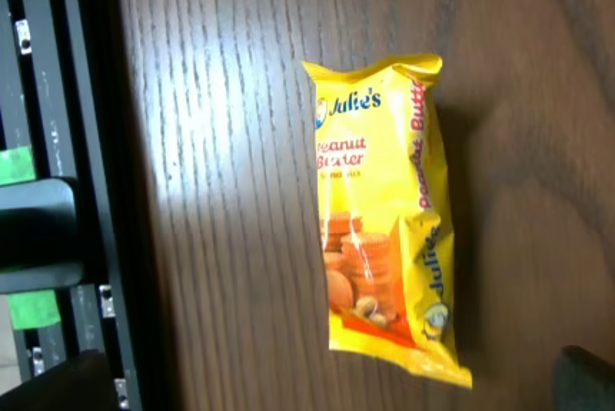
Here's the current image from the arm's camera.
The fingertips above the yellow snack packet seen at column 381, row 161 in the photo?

No

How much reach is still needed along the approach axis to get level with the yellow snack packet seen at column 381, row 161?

0.074 meters

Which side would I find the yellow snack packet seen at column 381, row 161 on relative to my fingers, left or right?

Right

